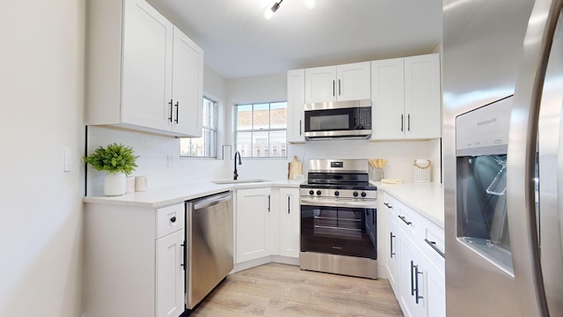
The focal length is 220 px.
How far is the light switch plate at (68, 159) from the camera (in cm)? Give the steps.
Endpoints: (67, 147), (67, 172)
Physical size ≈ 15.6 cm
Apparent size = 172 - 147 = 25 px
Depth = focal length * physical size / apparent size = 220 * 15.6 / 25 = 137.3 cm
